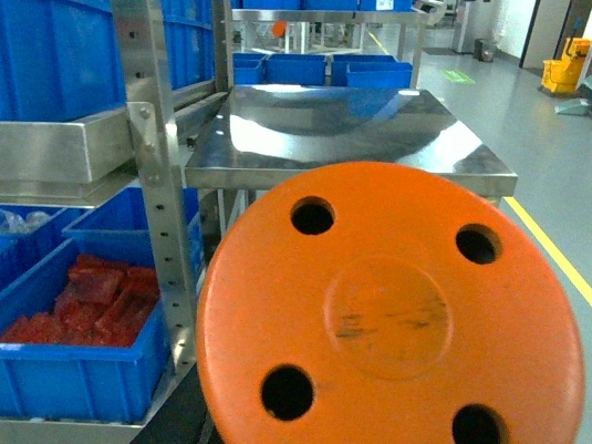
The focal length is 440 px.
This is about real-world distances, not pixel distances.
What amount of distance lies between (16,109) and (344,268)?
22.24 inches

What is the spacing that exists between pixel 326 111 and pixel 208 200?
1.423ft

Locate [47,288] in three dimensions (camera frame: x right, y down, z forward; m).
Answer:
(-0.591, 0.158, 1.034)

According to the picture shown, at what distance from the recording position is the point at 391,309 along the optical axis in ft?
0.258

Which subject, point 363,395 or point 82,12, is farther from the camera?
point 82,12

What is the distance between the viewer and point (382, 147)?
2.778ft

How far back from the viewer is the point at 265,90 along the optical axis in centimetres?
124.7

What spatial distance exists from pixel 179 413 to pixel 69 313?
1017 mm

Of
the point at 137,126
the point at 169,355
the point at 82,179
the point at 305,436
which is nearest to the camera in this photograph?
the point at 305,436

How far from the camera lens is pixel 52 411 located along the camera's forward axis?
0.792m

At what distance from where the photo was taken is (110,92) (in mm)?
763

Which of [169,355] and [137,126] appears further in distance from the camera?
[169,355]

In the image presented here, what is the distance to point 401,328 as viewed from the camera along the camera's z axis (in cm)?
7.8

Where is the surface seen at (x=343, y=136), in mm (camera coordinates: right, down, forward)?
(95, -171, 904)

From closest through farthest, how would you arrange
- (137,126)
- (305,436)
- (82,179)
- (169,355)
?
(305,436) < (82,179) < (137,126) < (169,355)

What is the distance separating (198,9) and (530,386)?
1.225 meters

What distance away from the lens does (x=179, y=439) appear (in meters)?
0.075

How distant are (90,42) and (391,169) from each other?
72.5cm

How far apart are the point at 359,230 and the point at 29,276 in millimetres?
1084

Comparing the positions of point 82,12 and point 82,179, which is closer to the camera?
point 82,179

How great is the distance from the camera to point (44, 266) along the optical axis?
3.395 ft

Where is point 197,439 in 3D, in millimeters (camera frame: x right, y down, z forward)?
(-18, 40, 80)

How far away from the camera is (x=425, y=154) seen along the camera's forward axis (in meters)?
0.819
